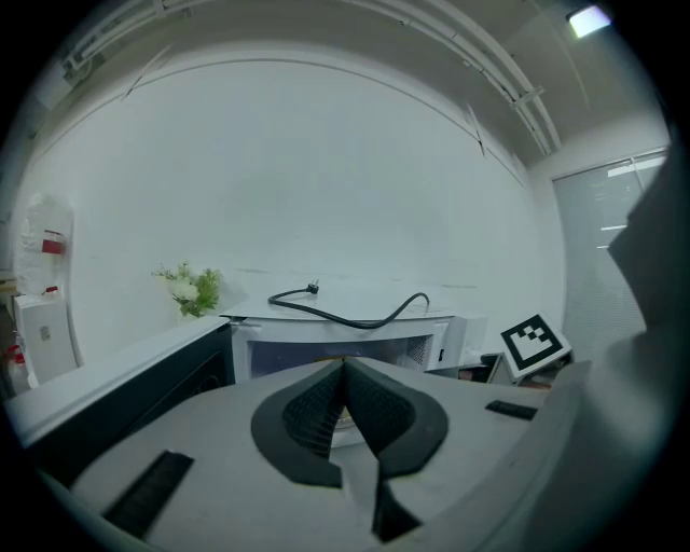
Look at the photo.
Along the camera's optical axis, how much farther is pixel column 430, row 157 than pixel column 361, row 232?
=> about 10.9 cm
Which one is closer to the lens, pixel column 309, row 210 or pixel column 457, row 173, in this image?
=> pixel column 309, row 210
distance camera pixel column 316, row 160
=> about 51.1 cm
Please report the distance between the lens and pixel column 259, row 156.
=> about 45.9 cm
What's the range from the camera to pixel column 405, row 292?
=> about 58.8 cm
